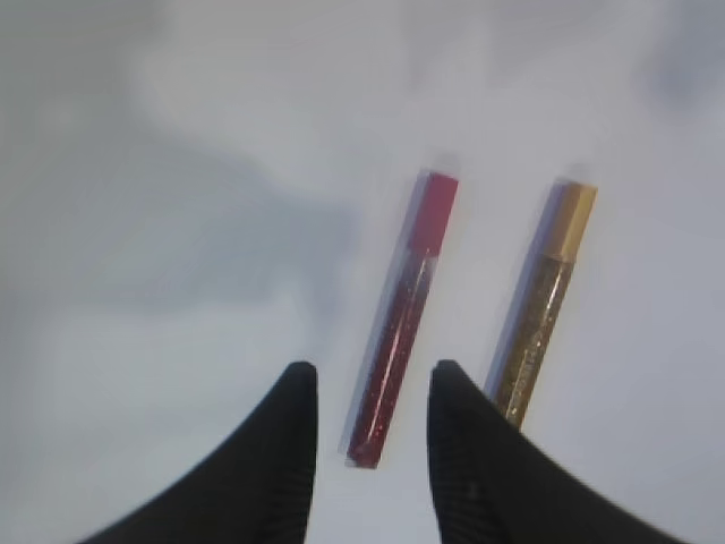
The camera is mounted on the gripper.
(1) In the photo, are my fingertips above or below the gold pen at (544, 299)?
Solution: below
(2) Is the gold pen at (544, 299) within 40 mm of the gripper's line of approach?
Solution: no
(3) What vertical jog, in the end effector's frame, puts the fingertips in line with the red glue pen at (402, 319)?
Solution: 33 mm down
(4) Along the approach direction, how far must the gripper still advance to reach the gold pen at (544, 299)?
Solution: 101 mm
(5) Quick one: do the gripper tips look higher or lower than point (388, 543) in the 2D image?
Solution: higher
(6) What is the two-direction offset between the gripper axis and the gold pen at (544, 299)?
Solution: 69 mm to the right, 25 mm down
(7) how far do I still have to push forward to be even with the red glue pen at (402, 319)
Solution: 100 mm
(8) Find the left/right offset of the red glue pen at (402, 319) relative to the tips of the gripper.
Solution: 13 mm to the right
